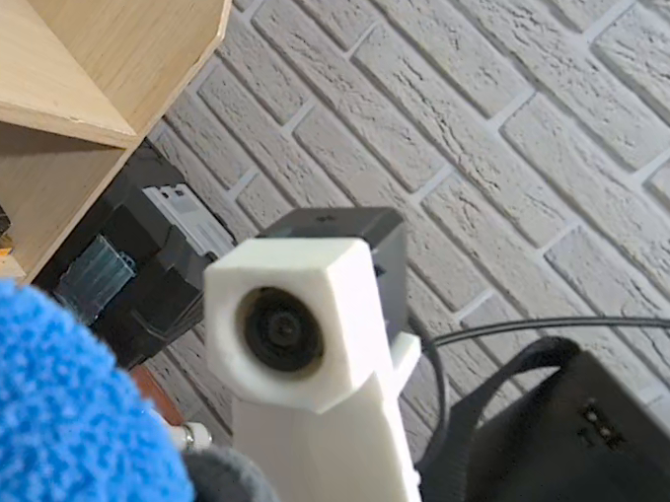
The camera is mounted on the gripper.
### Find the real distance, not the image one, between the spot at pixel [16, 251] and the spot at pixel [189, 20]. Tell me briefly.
roughly 193 mm

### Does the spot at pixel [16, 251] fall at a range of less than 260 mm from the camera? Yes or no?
No

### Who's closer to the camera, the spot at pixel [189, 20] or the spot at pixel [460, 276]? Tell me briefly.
The spot at pixel [189, 20] is closest.

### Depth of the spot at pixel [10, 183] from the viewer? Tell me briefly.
I'd say 443 mm.

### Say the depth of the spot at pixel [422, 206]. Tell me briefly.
I'd estimate 751 mm.

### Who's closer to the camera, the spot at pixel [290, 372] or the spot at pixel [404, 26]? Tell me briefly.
The spot at pixel [290, 372] sits closer.

